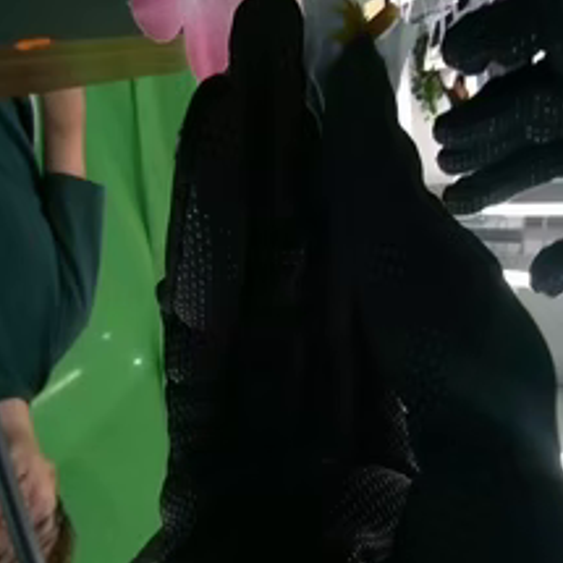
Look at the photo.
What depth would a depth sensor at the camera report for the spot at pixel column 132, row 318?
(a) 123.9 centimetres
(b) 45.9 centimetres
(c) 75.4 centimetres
a
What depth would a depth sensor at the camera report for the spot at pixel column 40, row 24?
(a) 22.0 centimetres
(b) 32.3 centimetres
a
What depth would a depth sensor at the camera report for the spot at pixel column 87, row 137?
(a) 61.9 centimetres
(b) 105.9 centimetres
b
